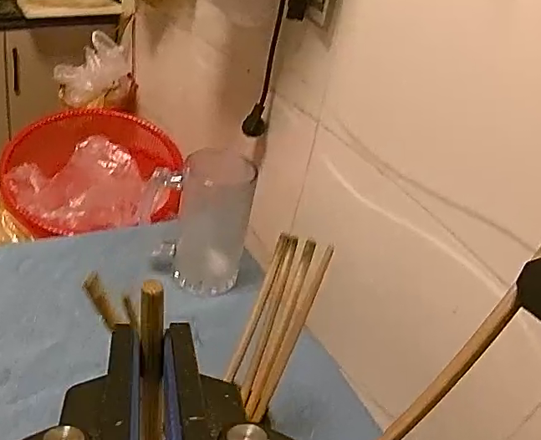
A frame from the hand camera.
Which is nearest the camera out of the red basket at <88, 177> and the white tiled wall at <519, 94>? Return JSON.
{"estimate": "white tiled wall"}
Compare pixel <10, 23> with pixel <299, 73>: which one is closer to the camera? Return JSON.
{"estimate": "pixel <299, 73>"}
Pixel <18, 32> is how far from the camera in centimeters? Return JSON.
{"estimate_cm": 123.2}
Compute the depth of pixel <206, 134> in camera coordinates. (Unit: centimeters) Return JSON.
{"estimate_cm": 99.7}
distance camera pixel <452, 164>
(Unit: centimeters) Return JSON.
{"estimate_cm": 50.6}
pixel <183, 428> further from lens than pixel <20, 304>
Return JSON.
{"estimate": false}
How far are the red basket at <88, 177> and pixel <299, 73> from each other in centimeters? Return JSON.
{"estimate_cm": 37.4}
